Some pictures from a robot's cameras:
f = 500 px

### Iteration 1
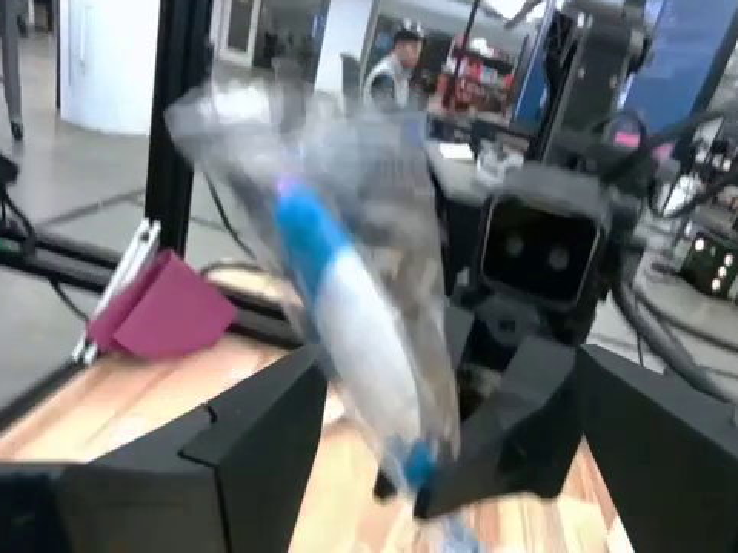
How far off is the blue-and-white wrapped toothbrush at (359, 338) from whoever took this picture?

8.2 cm


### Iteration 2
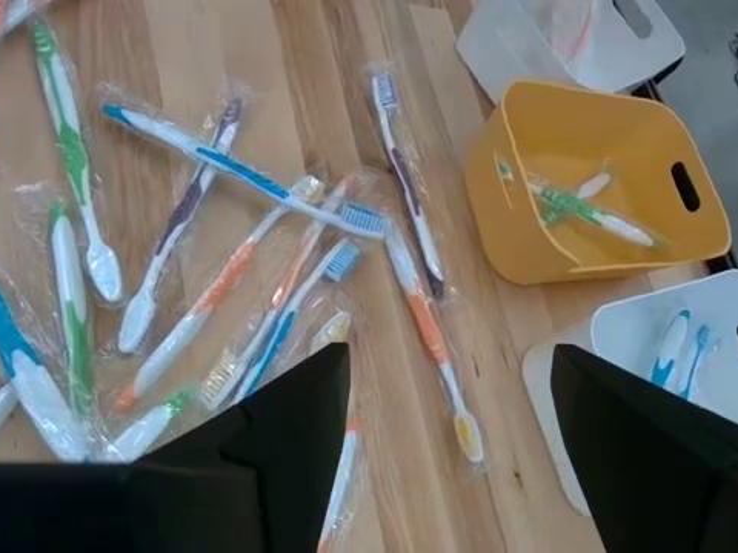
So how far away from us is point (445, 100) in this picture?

43.1 cm

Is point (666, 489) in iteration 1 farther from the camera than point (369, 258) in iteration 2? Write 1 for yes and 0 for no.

0

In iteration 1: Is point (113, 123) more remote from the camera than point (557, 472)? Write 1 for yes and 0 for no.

1

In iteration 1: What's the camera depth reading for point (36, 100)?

449.5 cm

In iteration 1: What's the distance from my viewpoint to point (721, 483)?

6.0 cm

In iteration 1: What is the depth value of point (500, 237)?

20.0 cm

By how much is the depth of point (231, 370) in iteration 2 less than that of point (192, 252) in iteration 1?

32.0 cm

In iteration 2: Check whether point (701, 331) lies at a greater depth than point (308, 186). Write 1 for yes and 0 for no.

1

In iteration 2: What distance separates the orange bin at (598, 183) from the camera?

44.6 cm

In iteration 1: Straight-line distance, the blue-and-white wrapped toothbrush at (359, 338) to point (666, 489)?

5.2 cm

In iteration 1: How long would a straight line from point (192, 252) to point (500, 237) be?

47.6 cm

